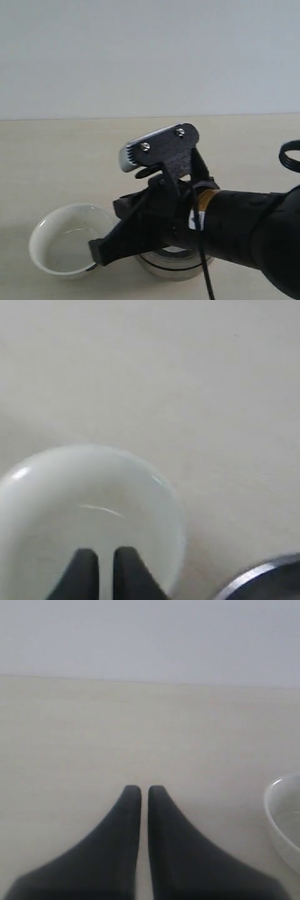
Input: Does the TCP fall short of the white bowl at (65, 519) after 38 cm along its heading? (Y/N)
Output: N.
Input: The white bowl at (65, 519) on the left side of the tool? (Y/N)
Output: Y.
